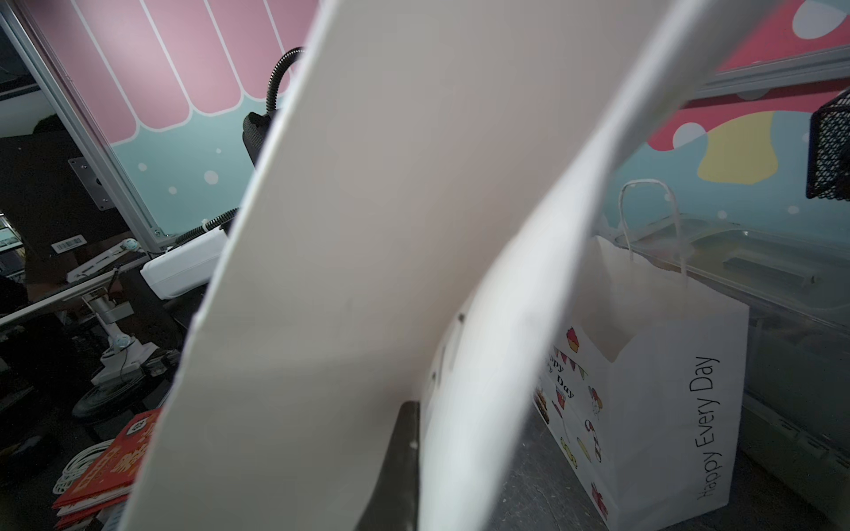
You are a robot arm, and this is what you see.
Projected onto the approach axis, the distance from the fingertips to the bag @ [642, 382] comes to 14.3 centimetres.
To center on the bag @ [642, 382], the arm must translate right.
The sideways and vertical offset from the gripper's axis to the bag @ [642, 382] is 21.2 centimetres right and 13.9 centimetres down.
